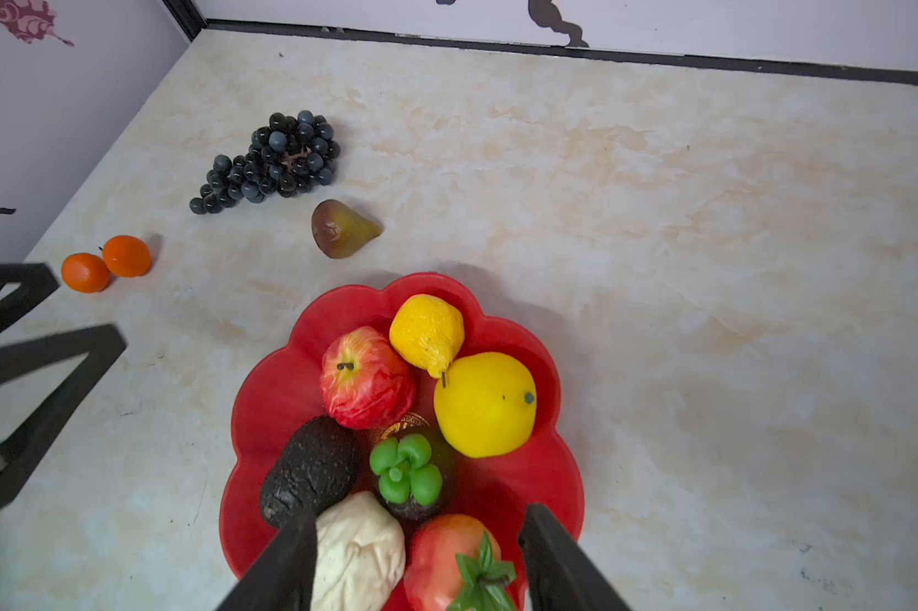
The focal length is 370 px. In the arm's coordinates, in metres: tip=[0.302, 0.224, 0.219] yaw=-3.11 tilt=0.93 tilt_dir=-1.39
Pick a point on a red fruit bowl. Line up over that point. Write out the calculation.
Red fruit bowl: at (269, 402)
Where the gripper would land: (470, 521)
Offset right in the picture: about -0.161 m
Offset up in the picture: about 0.079 m
Picture right, in the arm's axes = (cos(yaw), sin(yaw)) = (cos(-3.11), sin(-3.11)) = (-1.000, -0.032)
Picture up, in the arm's axes = (-sin(yaw), cos(yaw)) = (0.032, -1.000)
Move = offset right * picture right + offset up * picture up = -0.161 * (-1.000, -0.032) + 0.079 * (0.032, -1.000) = (0.164, -0.074) m
Target = tip + move = (0.302, 0.224) + (0.164, -0.074) = (0.466, 0.150) m
Length of the move = sqrt(0.164^2 + (-0.074)^2) = 0.180 m
Lined up already (within 0.02 m)? 0.180 >= 0.02, so no
